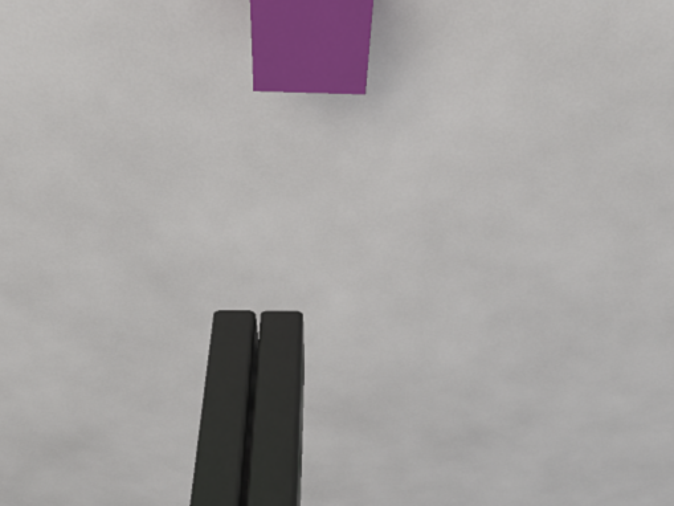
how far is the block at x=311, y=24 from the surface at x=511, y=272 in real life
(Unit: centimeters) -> 13.4 cm
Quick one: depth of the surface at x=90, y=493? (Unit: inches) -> 16.0 in
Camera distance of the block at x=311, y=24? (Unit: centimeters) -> 19.0 cm
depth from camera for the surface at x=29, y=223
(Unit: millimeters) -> 272 mm
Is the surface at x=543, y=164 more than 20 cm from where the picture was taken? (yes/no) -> yes
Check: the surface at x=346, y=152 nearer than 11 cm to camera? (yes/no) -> no
